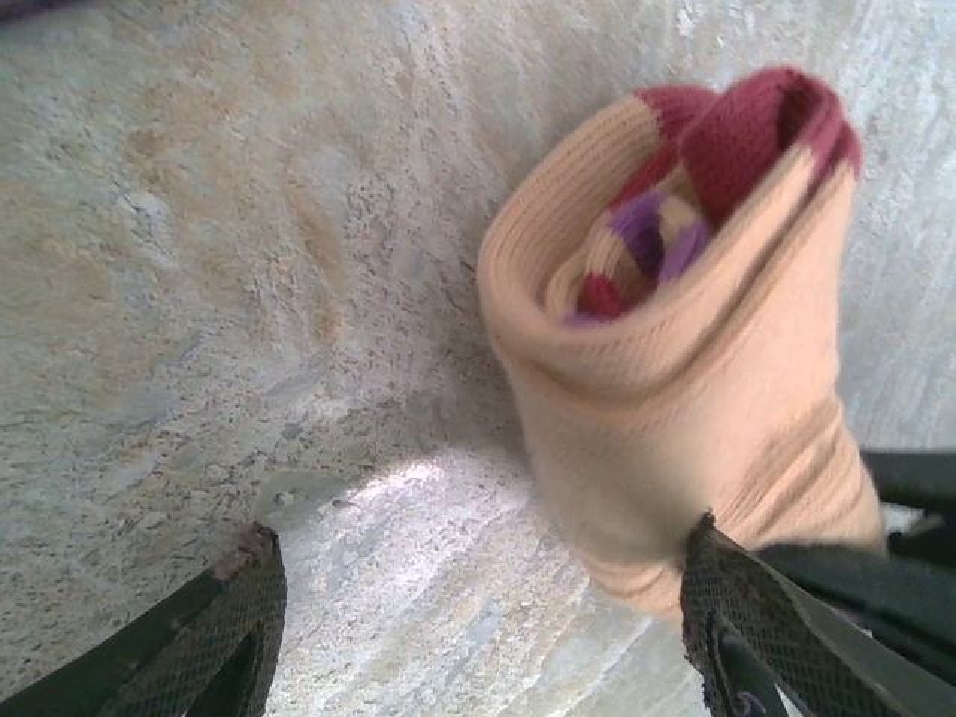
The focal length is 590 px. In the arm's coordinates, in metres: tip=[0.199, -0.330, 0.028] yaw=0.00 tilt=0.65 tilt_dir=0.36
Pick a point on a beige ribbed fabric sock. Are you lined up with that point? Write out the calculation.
Beige ribbed fabric sock: at (681, 402)
Where the gripper would land if it went straight down: (420, 510)
Gap right in the image ≈ 0.018 m
Gap up in the image ≈ 0.030 m
Image right, in the arm's axes = (cos(yaw), sin(yaw)) = (cos(0.00), sin(0.00)) = (1.000, 0.000)
Image up, in the arm's axes = (-sin(yaw), cos(yaw)) = (0.000, 1.000)
Move = gap right × image right + gap up × image up = 0.018 × (1.000, 0.000) + 0.030 × (0.000, 1.000) = (0.018, 0.030) m
Goal = tip + move = (0.199, -0.330) + (0.018, 0.030) = (0.217, -0.300) m
Length of the move = √(0.018² + 0.030²) = 0.035 m
Lined up (within 0.02 m)? 0.035 ≥ 0.02, so no
